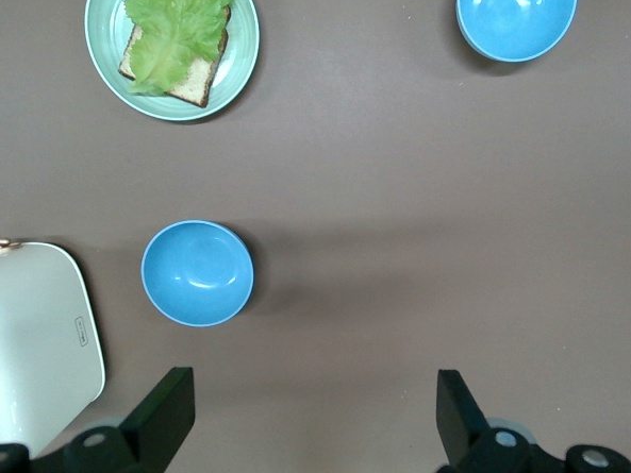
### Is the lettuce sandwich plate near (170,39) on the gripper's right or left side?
left

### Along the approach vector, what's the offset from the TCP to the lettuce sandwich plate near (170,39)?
about 32.3 centimetres

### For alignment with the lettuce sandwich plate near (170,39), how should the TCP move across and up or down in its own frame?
left: 18.7 centimetres, up: 24.3 centimetres

